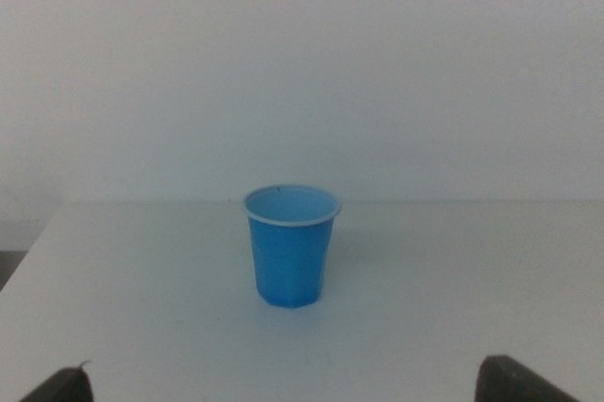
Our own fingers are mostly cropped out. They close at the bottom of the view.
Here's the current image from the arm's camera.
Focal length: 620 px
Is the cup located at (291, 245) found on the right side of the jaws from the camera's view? yep
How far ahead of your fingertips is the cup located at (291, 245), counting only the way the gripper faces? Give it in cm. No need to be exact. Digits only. 30
